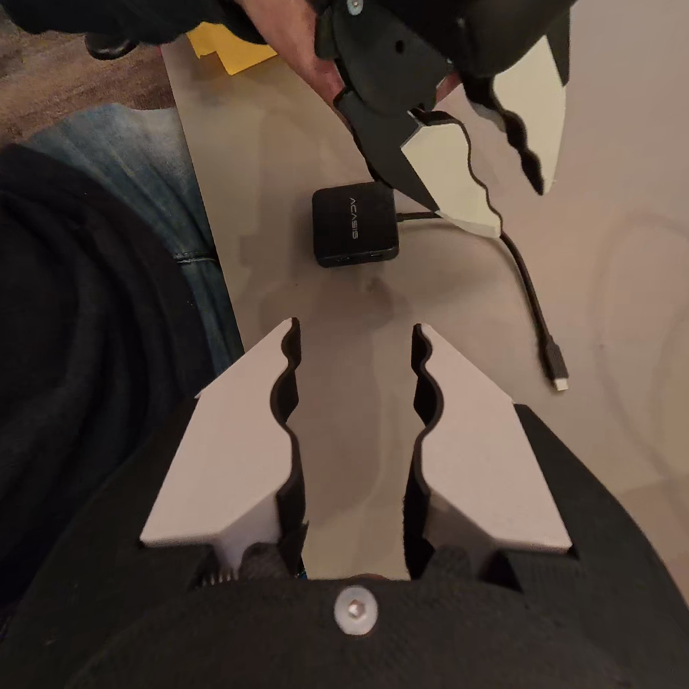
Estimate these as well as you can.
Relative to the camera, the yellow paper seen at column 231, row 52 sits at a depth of 34.0 cm.
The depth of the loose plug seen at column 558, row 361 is 21.8 cm.
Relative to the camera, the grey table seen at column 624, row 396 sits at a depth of 21.1 cm.
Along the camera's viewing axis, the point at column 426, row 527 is 7.1 cm out.
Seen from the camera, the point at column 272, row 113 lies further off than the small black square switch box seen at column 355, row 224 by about 6.8 cm.
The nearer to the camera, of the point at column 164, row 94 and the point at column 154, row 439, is the point at column 154, row 439.
